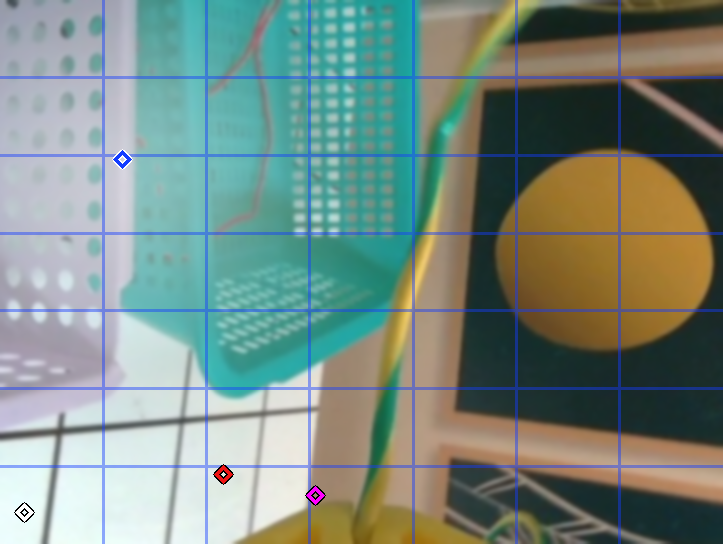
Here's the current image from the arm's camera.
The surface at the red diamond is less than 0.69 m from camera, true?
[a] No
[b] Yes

b

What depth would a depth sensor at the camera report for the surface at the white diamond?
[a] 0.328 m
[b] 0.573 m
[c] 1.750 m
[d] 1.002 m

a

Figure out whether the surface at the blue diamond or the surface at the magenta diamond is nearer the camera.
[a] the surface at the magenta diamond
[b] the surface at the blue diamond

b

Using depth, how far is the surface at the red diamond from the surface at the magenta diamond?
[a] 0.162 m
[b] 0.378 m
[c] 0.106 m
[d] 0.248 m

a

